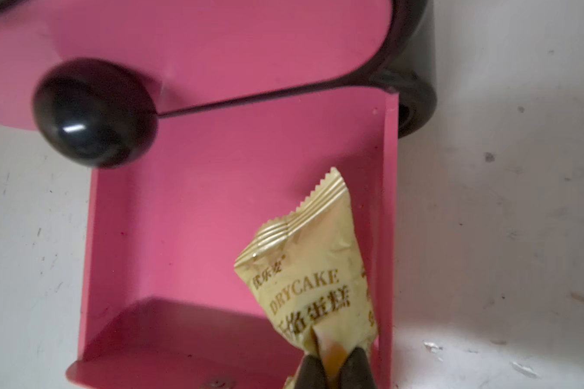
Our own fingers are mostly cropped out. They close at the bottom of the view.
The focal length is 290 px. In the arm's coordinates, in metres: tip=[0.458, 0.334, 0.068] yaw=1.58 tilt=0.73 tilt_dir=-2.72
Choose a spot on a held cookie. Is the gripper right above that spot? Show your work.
Held cookie: at (312, 276)
Spot straight below the gripper: (330, 371)
Offset right in the picture ~ -0.002 m
Offset up in the picture ~ 0.029 m
Picture right, in the arm's axes = (cos(yaw), sin(yaw)) = (cos(1.58), sin(1.58)) = (-0.009, 1.000)
Picture up, in the arm's axes = (-sin(yaw), cos(yaw)) = (-1.000, -0.009)
Move = offset right * picture right + offset up * picture up = -0.002 * (-0.009, 1.000) + 0.029 * (-1.000, -0.009) = (-0.029, -0.002) m
Goal = tip + move = (0.458, 0.334) + (-0.029, -0.002) = (0.429, 0.332) m
Distance to move = sqrt((-0.029)**2 + (-0.002)**2) = 0.029 m
Lined up (within 0.02 m)? 0.029 >= 0.02, so no
